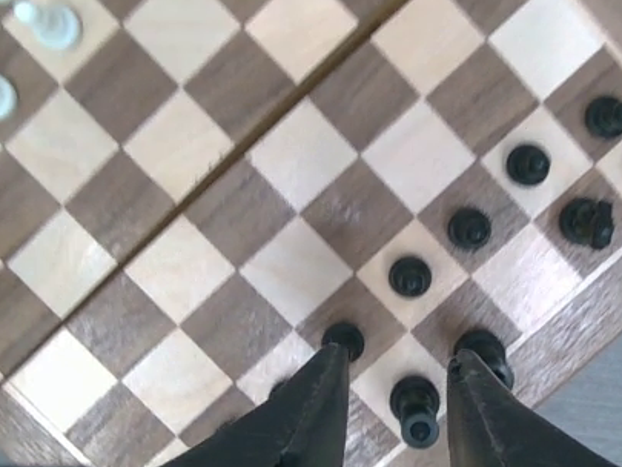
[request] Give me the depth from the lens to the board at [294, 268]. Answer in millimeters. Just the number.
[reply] 248
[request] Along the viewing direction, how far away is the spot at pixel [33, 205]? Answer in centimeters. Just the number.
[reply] 25.8
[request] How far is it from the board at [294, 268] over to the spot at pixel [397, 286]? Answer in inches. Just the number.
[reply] 1.5
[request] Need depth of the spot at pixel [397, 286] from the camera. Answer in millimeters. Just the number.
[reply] 239
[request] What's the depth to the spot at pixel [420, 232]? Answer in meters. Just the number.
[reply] 0.242
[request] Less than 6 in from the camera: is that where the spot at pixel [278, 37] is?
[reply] No
